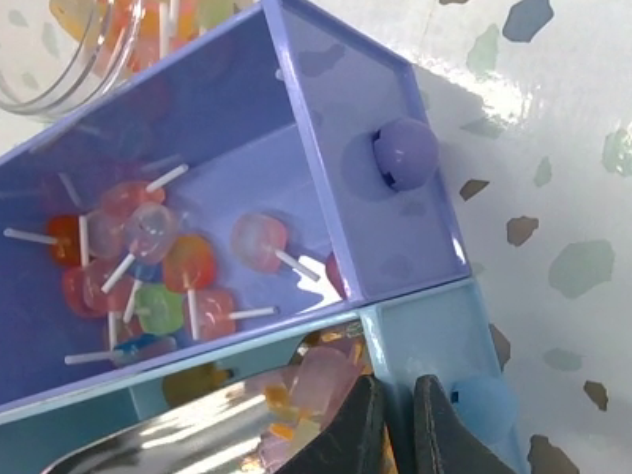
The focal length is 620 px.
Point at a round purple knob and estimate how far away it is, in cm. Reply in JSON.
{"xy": [405, 144], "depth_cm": 15.5}
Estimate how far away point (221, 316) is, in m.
0.244
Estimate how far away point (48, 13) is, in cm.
26.7
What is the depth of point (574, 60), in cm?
18.2
